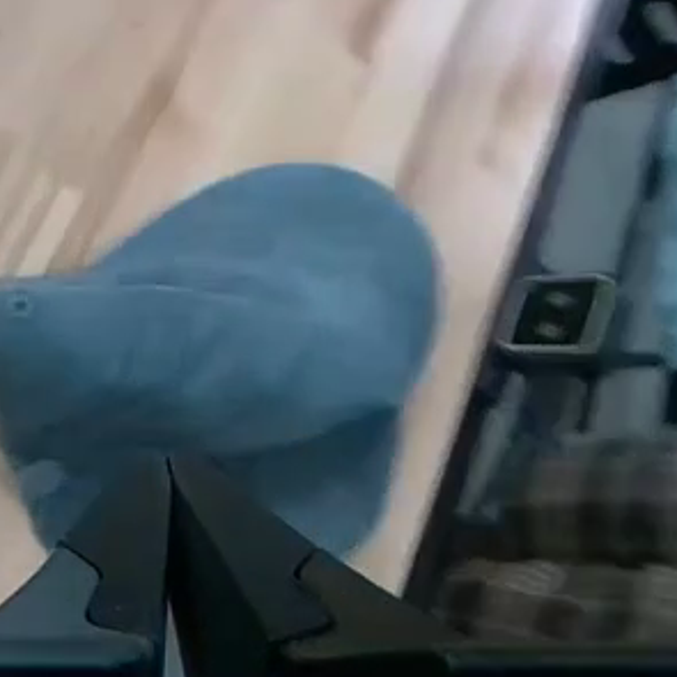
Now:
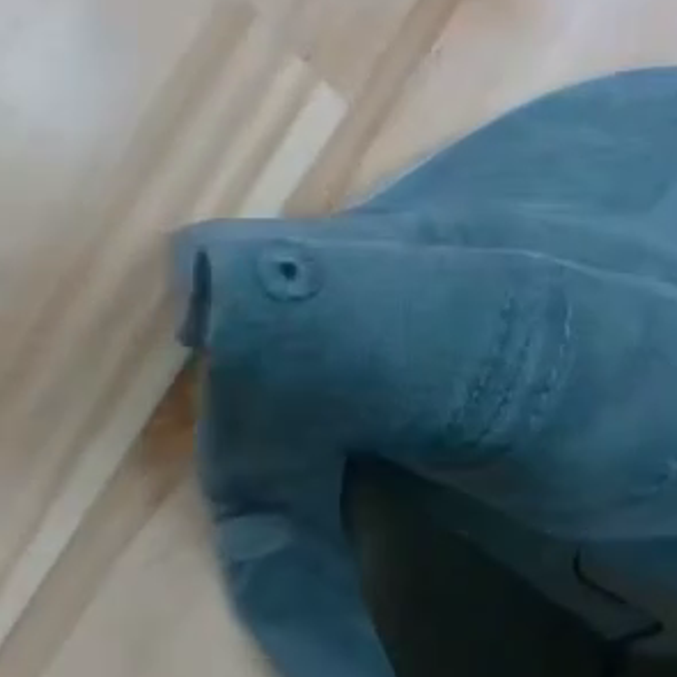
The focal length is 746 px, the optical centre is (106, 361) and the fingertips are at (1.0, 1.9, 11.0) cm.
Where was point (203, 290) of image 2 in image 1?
out of view
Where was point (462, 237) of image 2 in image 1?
[140, 279]
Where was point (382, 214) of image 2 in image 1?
[100, 268]
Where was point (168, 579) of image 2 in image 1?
out of view
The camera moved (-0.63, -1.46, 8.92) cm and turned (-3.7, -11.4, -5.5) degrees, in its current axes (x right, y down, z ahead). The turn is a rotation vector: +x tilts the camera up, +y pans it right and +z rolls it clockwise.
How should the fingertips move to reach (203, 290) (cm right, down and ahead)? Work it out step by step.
Same point in image 1: out of view, so can't triangulate
Depth by eye ≈ 11.0 cm
Right of the camera = (x - centre x) * depth / focal length = (203 - 106) * 11.0 / 746 = 1.4 cm
Down from the camera = (y - centre y) * depth / focal length = (290 - 361) * 11.0 / 746 = -1.0 cm
Offset = (right, down, depth) - fingertips = (1.4, -1.0, 11.0) - (1.0, 1.9, 11.0) = (0.4, -2.9, 0.0) cm
Between the fingers? no
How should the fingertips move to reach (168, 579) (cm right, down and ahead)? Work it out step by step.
Same point in image 1: out of view, so can't triangulate
Depth by eye ≈ 17.6 cm
Right of the camera = (x - centre x) * depth / focal length = (168 - 106) * 17.6 / 746 = 1.5 cm
Down from the camera = (y - centre y) * depth / focal length = (579 - 361) * 17.6 / 746 = 5.1 cm
Offset = (right, down, depth) - fingertips = (1.5, 5.1, 17.6) - (1.0, 1.9, 11.0) = (0.5, 3.2, 6.6) cm
Between the fingers? no
